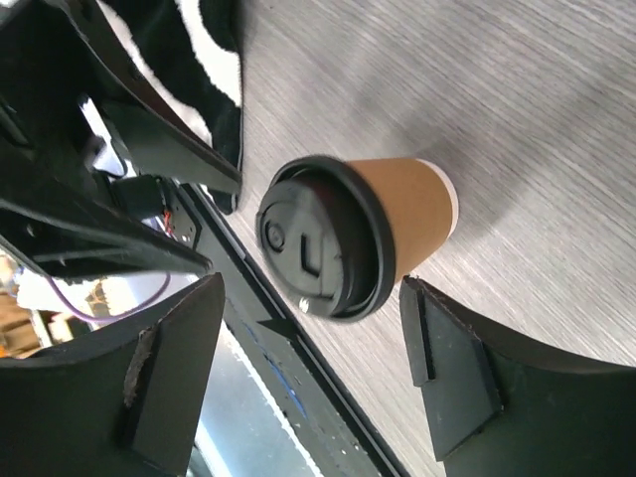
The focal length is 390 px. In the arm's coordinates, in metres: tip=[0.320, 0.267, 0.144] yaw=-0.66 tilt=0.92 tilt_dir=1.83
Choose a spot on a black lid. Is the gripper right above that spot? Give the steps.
Black lid: at (323, 231)
Where the gripper would land: (383, 253)
Offset right in the picture ≈ -0.021 m
Offset up in the picture ≈ 0.010 m
Picture right, in the arm's axes = (cos(yaw), sin(yaw)) = (cos(-0.66), sin(-0.66)) = (0.790, -0.613)
Picture up, in the arm's axes = (-sin(yaw), cos(yaw)) = (0.613, 0.790)
Move = offset right × picture right + offset up × picture up = -0.021 × (0.790, -0.613) + 0.010 × (0.613, 0.790) = (-0.010, 0.021) m
New position = tip + move = (0.320, 0.267) + (-0.010, 0.021) = (0.310, 0.288) m
Distance to move = √((-0.010)² + 0.021²) = 0.023 m
Lined up (within 0.02 m)? 0.023 ≥ 0.02, so no
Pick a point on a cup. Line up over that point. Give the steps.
Cup: at (345, 228)
Where the gripper would land: (383, 253)
Offset right in the picture ≈ -0.013 m
Offset up in the picture ≈ 0.013 m
Picture right, in the arm's axes = (cos(yaw), sin(yaw)) = (cos(-0.66), sin(-0.66)) = (0.790, -0.613)
Picture up, in the arm's axes = (-sin(yaw), cos(yaw)) = (0.613, 0.790)
Move = offset right × picture right + offset up × picture up = -0.013 × (0.790, -0.613) + 0.013 × (0.613, 0.790) = (-0.002, 0.018) m
New position = tip + move = (0.320, 0.267) + (-0.002, 0.018) = (0.318, 0.285) m
Distance to move = √((-0.002)² + 0.018²) = 0.018 m
Lined up to begin with (within 0.02 m)? 0.018 < 0.02, so yes
